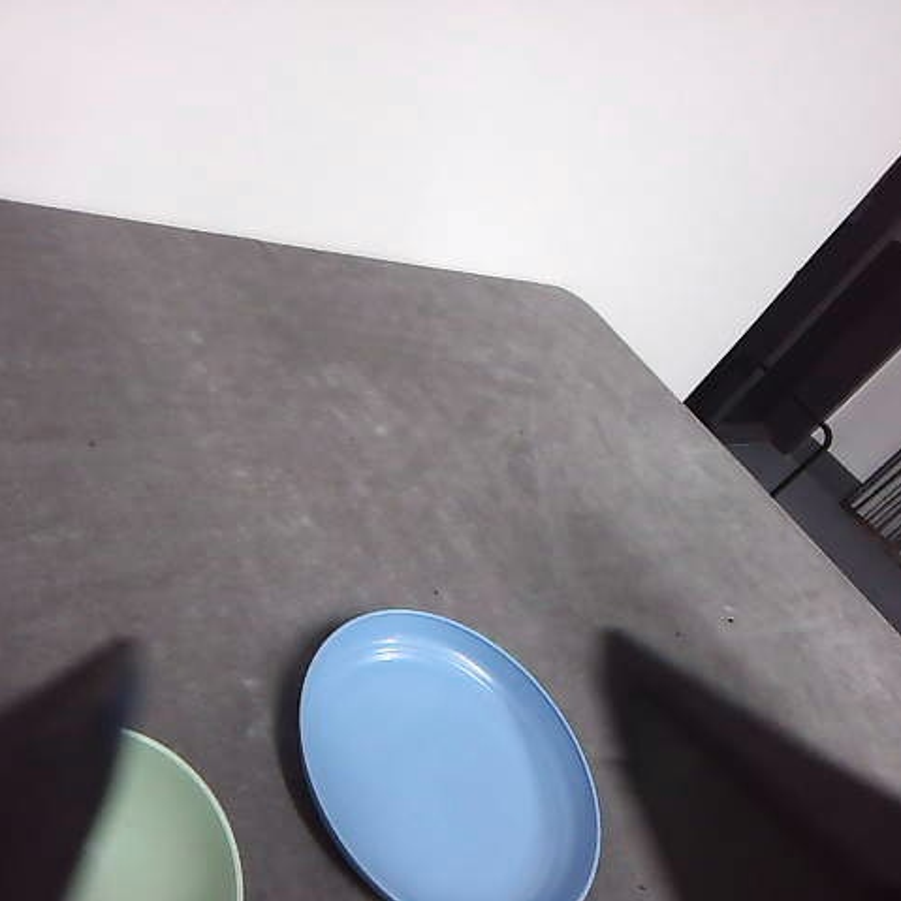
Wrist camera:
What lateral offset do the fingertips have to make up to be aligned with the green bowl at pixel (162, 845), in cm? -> In the left-right direction, the green bowl is displaced from the claw by 9.4 cm to the left.
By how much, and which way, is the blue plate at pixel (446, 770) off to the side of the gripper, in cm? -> The off-center distance of the blue plate from the gripper centerline is 4.4 cm to the right.
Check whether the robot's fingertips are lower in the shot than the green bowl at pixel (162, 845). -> No.
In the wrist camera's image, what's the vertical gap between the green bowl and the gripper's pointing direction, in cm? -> In the gripper's frame, the green bowl sits relative to its pointing line, up or down, at 22.7 cm down.
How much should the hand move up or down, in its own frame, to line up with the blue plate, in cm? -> Relative to where the jaws point in the wrist view, the blue plate is 29.0 cm down.
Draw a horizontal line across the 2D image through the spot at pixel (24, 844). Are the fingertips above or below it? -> The fingertips appear above the spot at pixel (24, 844) in the 2D image.
